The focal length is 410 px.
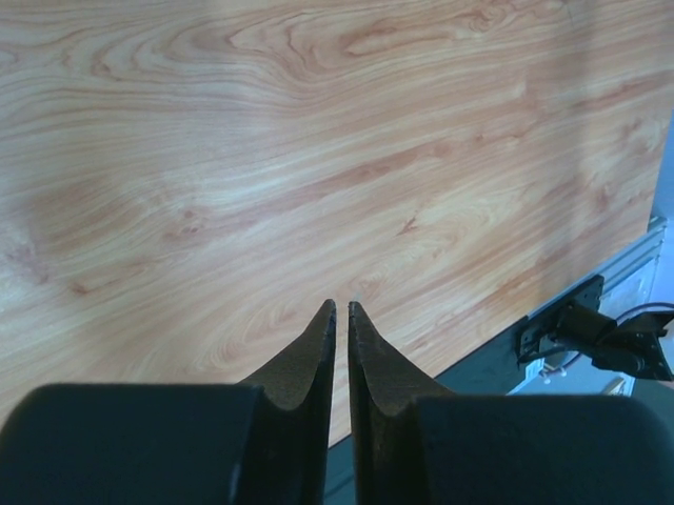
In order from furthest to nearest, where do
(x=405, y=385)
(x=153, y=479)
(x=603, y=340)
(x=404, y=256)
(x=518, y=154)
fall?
(x=603, y=340)
(x=518, y=154)
(x=404, y=256)
(x=405, y=385)
(x=153, y=479)

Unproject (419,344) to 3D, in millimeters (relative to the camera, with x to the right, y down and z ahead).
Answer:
(82, 97, 446)

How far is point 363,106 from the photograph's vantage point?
31.1cm

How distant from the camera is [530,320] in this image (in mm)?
561

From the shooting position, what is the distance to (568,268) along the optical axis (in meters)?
0.577

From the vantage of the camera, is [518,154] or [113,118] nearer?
[113,118]

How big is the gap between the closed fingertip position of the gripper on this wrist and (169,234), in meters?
0.164

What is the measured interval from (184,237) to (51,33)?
12.7cm

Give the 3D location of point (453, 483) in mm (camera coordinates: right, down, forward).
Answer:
(8, 16, 28)

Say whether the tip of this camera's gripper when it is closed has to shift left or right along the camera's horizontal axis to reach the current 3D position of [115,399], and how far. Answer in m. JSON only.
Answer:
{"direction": "left", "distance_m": 0.017}

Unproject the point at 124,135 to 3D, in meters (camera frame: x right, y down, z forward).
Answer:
(-0.125, -0.069, 0.232)

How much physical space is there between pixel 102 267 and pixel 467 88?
321mm

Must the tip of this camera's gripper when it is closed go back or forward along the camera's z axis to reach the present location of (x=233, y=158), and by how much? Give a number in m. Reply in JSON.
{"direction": "forward", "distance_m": 0.122}

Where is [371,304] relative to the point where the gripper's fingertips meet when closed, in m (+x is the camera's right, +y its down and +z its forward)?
(0.026, 0.025, 0.236)

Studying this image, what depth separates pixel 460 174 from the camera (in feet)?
1.291

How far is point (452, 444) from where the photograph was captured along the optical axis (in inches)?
1.19

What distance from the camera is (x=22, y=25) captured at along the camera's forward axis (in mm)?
195

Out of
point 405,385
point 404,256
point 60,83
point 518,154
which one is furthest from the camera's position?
point 518,154

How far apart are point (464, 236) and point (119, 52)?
0.336m

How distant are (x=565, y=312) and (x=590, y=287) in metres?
0.076

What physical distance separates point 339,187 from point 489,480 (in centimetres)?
30.3

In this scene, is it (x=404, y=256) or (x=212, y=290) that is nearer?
(x=212, y=290)

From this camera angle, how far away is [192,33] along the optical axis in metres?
0.234

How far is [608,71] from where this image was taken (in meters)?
0.473

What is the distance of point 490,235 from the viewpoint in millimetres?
451

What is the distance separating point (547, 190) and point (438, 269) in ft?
0.596

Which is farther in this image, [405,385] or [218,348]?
[218,348]
